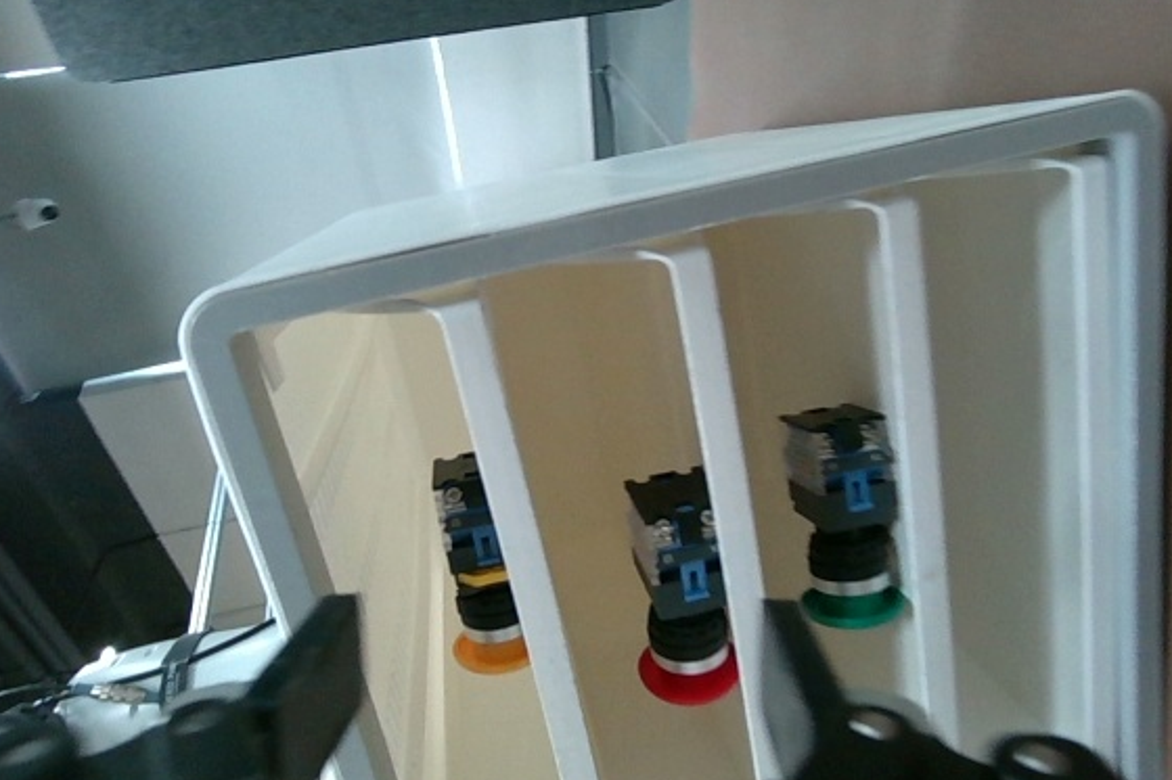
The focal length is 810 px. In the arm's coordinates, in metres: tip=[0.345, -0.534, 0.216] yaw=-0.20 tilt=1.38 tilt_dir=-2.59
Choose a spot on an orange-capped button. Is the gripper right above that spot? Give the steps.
Orange-capped button: pixel (484, 594)
Spot straight below the gripper: right of the picture
Error right in the picture ≈ -0.075 m
Error up in the picture ≈ -0.112 m
Picture right, in the arm's axes = (cos(yaw), sin(yaw)) = (cos(-0.20), sin(-0.20)) = (0.980, -0.199)
Picture up, in the arm's axes = (-sin(yaw), cos(yaw)) = (0.199, 0.980)
Move = error right × picture right + error up × picture up = -0.075 × (0.980, -0.199) + (-0.112) × (0.199, 0.980) = (-0.096, -0.095) m
Goal = tip + move = (0.345, -0.534) + (-0.096, -0.095) = (0.249, -0.629) m
Length of the move = √((-0.096)² + (-0.095)²) = 0.135 m
Lined up (within 0.02 m)? 0.135 ≥ 0.02, so no
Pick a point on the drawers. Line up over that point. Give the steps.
Drawers: pixel (509, 465)
Spot straight below the gripper: right of the picture
Error right in the picture ≈ -0.071 m
Error up in the picture ≈ -0.031 m
Picture right, in the arm's axes = (cos(yaw), sin(yaw)) = (cos(-0.20), sin(-0.20)) = (0.980, -0.199)
Picture up, in the arm's axes = (-sin(yaw), cos(yaw)) = (0.199, 0.980)
Move = error right × picture right + error up × picture up = -0.071 × (0.980, -0.199) + (-0.031) × (0.199, 0.980) = (-0.076, -0.016) m
Goal = tip + move = (0.345, -0.534) + (-0.076, -0.016) = (0.269, -0.550) m
Length of the move = √((-0.076)² + (-0.016)²) = 0.078 m
Lined up before moving (within 0.02 m)? 0.078 ≥ 0.02, so no
